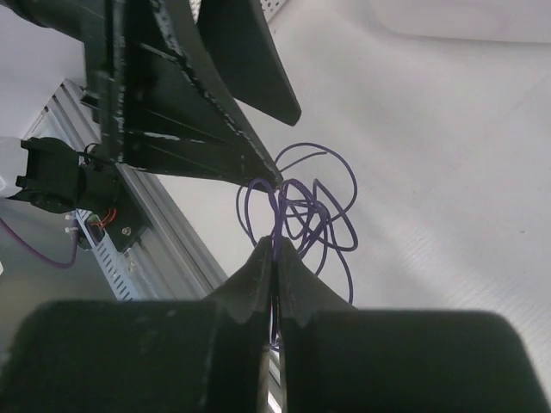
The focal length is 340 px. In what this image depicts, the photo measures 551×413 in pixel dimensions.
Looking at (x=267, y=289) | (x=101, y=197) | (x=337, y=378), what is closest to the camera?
(x=337, y=378)

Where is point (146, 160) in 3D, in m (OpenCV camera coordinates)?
(-0.062, -0.024, 0.160)

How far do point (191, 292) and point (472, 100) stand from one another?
0.395 metres

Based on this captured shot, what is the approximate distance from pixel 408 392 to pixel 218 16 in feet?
0.672

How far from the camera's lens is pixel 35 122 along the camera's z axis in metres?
0.691

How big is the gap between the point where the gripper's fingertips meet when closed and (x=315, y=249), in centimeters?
23.8

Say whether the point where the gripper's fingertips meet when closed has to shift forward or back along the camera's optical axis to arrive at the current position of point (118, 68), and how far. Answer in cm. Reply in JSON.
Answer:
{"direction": "back", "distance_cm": 2.3}

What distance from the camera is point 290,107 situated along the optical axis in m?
0.217

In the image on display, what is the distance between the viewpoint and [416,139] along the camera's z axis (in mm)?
356

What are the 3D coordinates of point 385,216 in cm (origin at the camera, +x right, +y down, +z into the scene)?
(11.5, 0.6, 35.5)

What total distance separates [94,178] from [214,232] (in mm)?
201

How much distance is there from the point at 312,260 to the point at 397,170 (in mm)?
134

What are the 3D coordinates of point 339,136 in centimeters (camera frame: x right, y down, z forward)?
(7.4, -8.8, 39.4)

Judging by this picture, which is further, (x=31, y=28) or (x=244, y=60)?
(x=31, y=28)

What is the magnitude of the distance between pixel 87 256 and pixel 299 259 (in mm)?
539

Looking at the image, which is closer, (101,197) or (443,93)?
(443,93)

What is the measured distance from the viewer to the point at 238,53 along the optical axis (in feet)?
0.650

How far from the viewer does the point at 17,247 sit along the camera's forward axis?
636mm

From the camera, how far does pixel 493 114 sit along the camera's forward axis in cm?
32.8

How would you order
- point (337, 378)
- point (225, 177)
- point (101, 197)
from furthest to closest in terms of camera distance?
point (101, 197)
point (225, 177)
point (337, 378)

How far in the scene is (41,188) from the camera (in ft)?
1.335

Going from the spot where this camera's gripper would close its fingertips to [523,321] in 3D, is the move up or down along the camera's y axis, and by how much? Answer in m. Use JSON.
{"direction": "down", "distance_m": 0.078}

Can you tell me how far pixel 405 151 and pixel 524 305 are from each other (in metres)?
0.180

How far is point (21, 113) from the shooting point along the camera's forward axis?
667 mm

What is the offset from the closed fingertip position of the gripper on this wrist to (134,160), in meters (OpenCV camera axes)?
(-0.065, -0.041, 0.008)

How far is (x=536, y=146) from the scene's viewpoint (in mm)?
308
